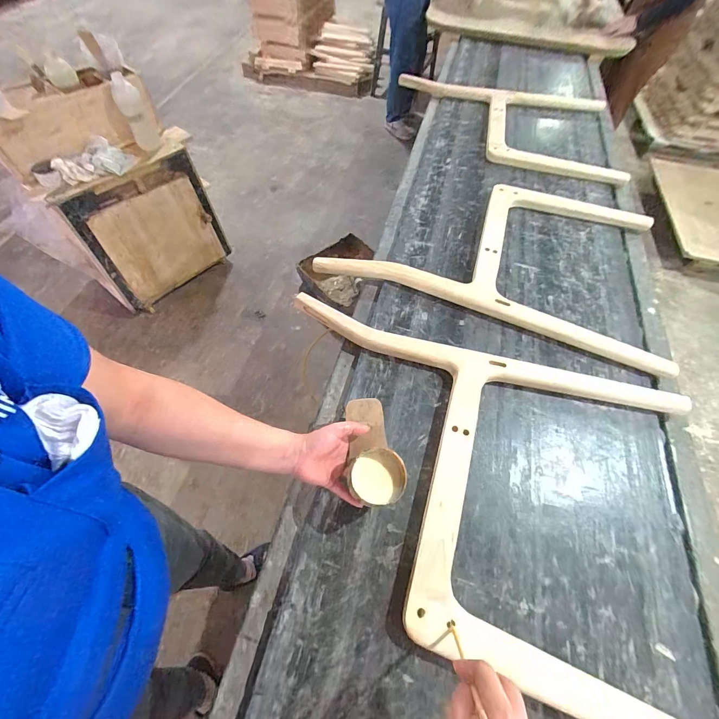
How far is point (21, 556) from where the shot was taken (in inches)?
7.15

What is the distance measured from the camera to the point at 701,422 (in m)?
1.404

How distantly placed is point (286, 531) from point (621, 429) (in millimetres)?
630

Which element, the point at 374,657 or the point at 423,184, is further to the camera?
the point at 423,184

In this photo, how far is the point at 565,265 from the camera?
85.7 centimetres

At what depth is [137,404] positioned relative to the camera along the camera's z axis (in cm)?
35.1

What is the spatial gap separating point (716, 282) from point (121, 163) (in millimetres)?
2774

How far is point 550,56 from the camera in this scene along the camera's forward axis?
1.594m

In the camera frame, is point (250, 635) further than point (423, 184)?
No

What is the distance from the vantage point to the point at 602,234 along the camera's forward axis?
0.928 metres

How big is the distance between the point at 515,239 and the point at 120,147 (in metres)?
1.286

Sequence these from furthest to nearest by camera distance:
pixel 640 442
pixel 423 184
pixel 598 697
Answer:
pixel 423 184
pixel 640 442
pixel 598 697

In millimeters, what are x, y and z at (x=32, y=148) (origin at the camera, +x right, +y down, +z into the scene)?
(-956, -617, 986)

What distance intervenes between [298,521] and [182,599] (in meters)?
0.831

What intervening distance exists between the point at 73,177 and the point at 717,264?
2.913 meters

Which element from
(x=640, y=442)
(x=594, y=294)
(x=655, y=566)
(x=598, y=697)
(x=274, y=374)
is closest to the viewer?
(x=598, y=697)

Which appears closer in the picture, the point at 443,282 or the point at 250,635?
the point at 250,635

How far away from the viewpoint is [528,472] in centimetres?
58.6

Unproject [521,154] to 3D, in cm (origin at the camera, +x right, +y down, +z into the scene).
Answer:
(53.0, -66.8, 110.2)

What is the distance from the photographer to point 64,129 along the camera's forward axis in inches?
40.49

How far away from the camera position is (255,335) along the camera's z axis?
1.528m

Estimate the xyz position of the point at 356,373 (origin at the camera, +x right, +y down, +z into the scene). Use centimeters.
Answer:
(-0.6, 2.8, 66.4)

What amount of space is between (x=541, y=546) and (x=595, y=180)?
3.591 ft
